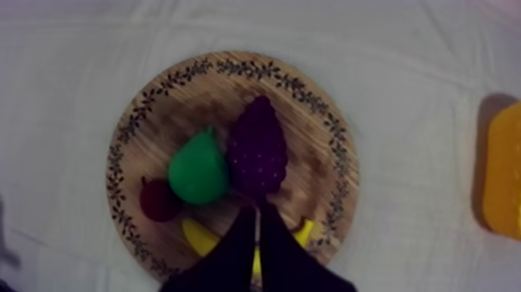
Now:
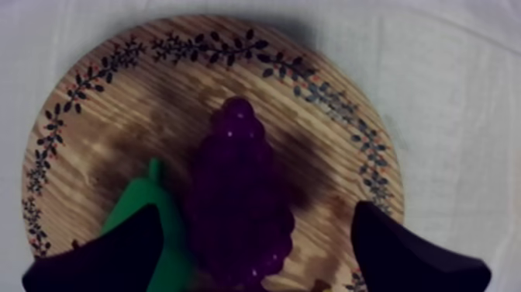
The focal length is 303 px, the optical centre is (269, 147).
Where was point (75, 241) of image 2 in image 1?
[143, 177]
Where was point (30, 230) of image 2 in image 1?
[110, 167]
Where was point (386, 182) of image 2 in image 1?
[345, 151]
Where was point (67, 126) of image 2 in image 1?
[156, 102]
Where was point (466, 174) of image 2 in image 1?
[408, 159]
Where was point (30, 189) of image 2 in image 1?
[119, 139]
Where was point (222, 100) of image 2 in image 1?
[252, 97]
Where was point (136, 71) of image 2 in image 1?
[206, 76]
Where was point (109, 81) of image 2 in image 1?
[189, 80]
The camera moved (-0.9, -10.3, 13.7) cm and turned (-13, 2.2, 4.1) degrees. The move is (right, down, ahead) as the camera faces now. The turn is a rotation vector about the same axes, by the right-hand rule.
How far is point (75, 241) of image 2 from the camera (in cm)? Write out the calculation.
Match in image 1: (143, 177)
Lens distortion: too large to triangulate
Depth ≈ 19.3 cm
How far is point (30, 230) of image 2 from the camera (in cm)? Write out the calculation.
Match in image 1: (110, 167)
Lens distortion: too large to triangulate
Depth ≈ 18.4 cm
